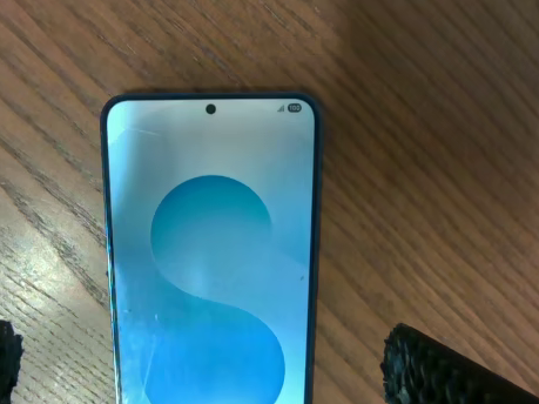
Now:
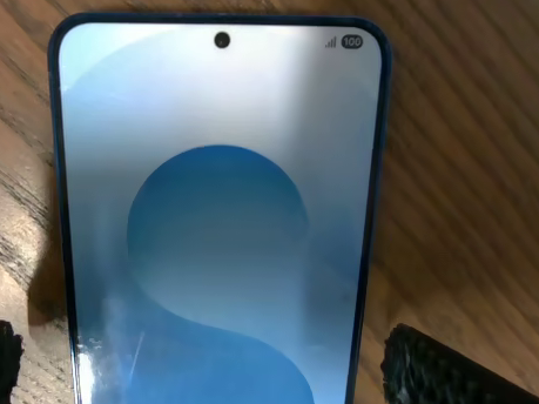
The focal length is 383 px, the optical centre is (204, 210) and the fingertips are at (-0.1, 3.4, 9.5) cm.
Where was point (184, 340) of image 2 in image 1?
[189, 309]
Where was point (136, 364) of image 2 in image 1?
[156, 328]
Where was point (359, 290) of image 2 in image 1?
[310, 273]
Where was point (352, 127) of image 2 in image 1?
[298, 161]
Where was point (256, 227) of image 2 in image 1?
[237, 229]
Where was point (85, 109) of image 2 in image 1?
[124, 154]
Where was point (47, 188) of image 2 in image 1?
[95, 206]
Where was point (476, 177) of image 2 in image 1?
[392, 193]
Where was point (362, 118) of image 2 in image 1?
[304, 155]
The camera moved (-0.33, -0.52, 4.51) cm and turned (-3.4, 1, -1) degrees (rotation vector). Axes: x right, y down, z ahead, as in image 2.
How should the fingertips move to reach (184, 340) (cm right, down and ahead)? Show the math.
Match in image 1: (189, 309)
Lens distortion: small
Without the rotation = (189, 309) rotated by (3.4, -1, 1) degrees = (181, 285)
Parallax in y = 285 - 340 = -55 px
Pixels from centre = 285 - 210 = 75 px
Depth = (focal length * move down - pixels from centre * move ahead) / parallax = (383 * (-0.52) - 75 * 4.51) / (-55) = (-199.16 - 338.25) / (-55) = -537.41 / (-55) = 9.8 cm
Right of the camera = (x - centre x) * depth / focal length = (184 - 204) * 9.8 / 383 = -0.5 cm
Down from the camera = (y - centre y) * depth / focal length = (340 - 210) * 9.8 / 383 = 3.3 cm
Offset = (right, down, depth) - fingertips = (-0.5, 3.3, 9.8) - (-0.1, 3.4, 9.5) = (-0.4, -0.1, 0.3) cm
Between the fingers? yes
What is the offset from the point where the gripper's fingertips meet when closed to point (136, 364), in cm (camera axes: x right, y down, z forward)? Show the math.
Match in image 1: (156, 328)
Lens distortion: small
Without the rotation = (156, 328) rotated by (3.4, -1, 1) degrees = (148, 303)
Parallax in y = 303 - 364 = -61 px
Pixels from centre = 303 - 210 = 93 px
Depth = (focal length * move down - pixels from centre * move ahead) / parallax = (383 * (-0.52) - 93 * 4.51) / (-61) = (-199.16 - 419.43) / (-61) = -618.59 / (-61) = 10.1 cm
Right of the camera = (x - centre x) * depth / focal length = (136 - 204) * 10.1 / 383 = -1.8 cm
Down from the camera = (y - centre y) * depth / focal length = (364 - 210) * 10.1 / 383 = 4.1 cm
Offset = (right, down, depth) - fingertips = (-1.8, 4.1, 10.1) - (-0.1, 3.4, 9.5) = (-1.7, 0.7, 0.6) cm
Between the fingers? yes
